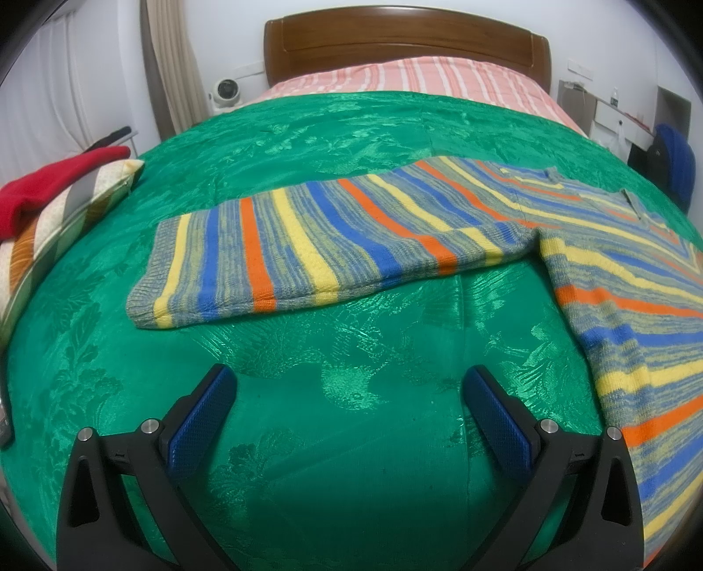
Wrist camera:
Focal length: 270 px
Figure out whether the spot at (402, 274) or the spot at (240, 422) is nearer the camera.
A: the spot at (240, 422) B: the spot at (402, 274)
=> A: the spot at (240, 422)
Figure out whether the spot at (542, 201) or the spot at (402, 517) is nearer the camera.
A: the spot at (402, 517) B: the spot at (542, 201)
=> A: the spot at (402, 517)
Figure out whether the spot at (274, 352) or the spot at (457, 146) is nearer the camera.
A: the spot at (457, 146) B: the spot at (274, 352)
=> B: the spot at (274, 352)
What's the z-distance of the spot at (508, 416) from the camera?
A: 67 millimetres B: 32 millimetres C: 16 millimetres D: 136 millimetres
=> A: 67 millimetres
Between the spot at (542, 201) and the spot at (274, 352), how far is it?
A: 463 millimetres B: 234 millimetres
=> B: 234 millimetres
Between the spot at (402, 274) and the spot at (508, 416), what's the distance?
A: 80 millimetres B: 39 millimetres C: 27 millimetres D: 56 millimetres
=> A: 80 millimetres
